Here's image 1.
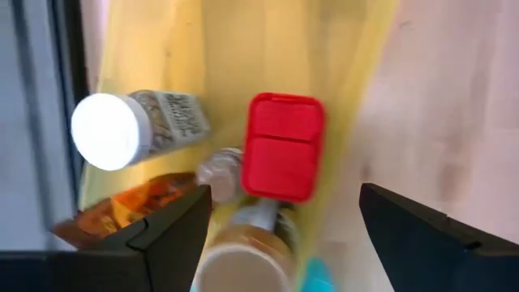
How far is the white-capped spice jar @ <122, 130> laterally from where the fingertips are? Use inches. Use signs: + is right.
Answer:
-3
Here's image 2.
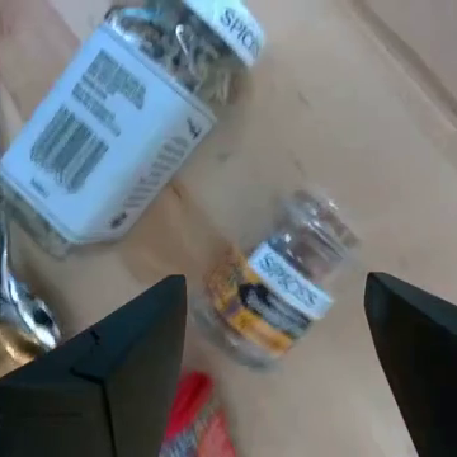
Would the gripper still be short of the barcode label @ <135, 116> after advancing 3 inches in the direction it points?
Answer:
no
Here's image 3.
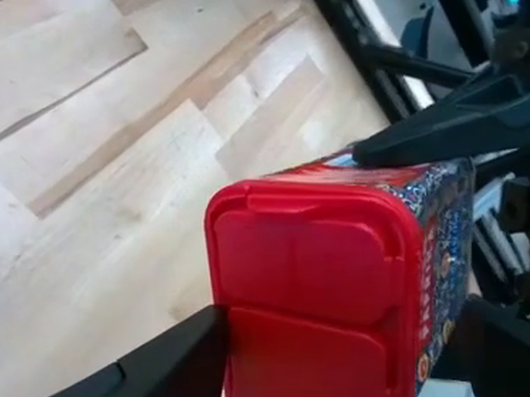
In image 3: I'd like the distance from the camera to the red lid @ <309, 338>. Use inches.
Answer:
4
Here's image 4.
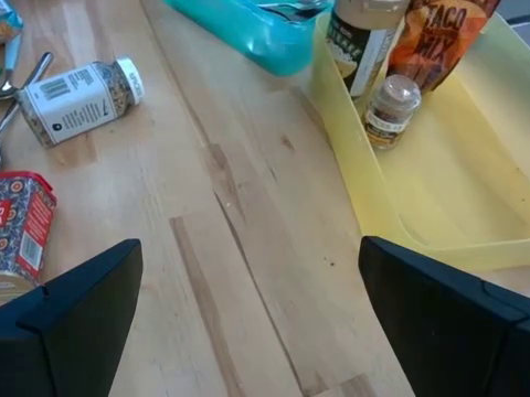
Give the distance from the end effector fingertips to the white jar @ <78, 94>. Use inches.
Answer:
11
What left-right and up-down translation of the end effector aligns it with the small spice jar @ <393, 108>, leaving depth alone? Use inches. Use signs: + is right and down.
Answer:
+5, -1
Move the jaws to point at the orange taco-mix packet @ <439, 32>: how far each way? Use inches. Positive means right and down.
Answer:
+8, -3
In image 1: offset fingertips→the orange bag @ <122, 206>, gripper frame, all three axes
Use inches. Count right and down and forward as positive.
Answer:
-4, +2, +3
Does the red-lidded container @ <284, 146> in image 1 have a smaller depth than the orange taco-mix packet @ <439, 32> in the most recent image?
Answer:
yes
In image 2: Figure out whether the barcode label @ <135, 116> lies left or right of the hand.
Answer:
left
